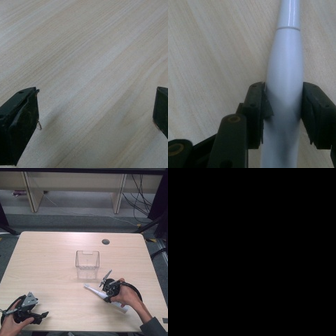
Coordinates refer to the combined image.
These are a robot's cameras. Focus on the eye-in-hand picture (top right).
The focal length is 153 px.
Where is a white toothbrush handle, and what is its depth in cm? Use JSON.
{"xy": [283, 87], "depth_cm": 8.4}
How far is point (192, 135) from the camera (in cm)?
12.2
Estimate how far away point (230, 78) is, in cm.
11.7
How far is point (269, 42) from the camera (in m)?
0.114
